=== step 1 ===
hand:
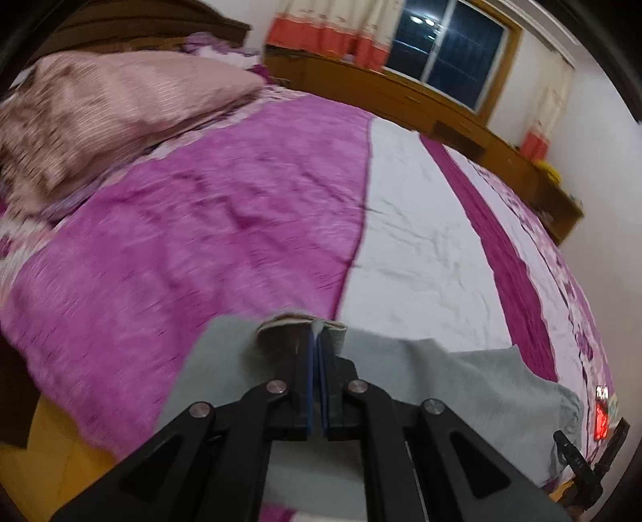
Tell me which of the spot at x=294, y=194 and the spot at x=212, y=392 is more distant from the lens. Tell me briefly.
The spot at x=294, y=194 is the farther one.

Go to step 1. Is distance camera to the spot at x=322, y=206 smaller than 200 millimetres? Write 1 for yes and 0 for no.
0

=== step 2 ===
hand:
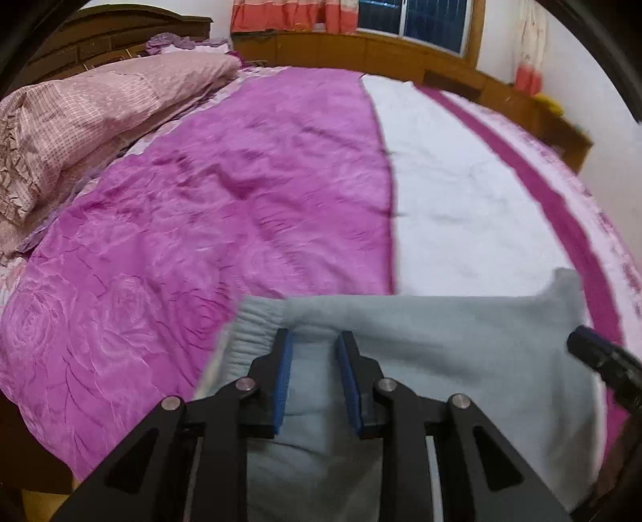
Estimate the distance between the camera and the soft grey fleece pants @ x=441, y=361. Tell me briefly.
The depth is 120 millimetres.

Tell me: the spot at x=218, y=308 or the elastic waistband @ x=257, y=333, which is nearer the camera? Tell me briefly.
The elastic waistband @ x=257, y=333.

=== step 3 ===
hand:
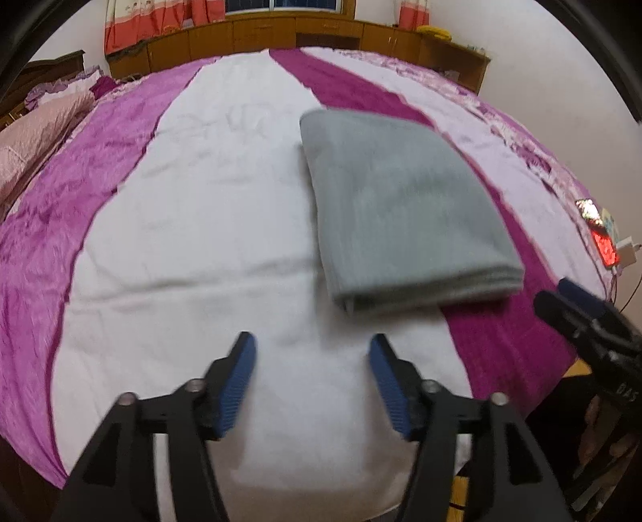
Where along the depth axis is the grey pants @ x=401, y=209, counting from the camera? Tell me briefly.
It's 147 millimetres away.

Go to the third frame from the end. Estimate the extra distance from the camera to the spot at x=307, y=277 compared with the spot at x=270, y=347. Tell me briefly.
About 85 millimetres further away.

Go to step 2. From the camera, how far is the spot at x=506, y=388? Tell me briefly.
Roughly 108 millimetres.

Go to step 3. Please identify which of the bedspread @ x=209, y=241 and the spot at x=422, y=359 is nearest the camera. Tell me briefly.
It's the spot at x=422, y=359.

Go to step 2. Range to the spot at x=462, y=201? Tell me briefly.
Estimated at 248 millimetres.

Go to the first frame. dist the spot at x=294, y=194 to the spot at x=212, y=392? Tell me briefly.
My estimate is 324 millimetres.

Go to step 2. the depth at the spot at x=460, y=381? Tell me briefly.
I'd say 115 millimetres.

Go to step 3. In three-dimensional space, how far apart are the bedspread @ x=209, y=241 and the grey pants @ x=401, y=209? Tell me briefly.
I'd say 134 millimetres.

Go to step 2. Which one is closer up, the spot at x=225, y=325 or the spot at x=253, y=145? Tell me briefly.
That's the spot at x=225, y=325.

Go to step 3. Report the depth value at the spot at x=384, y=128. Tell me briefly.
Around 194 millimetres.

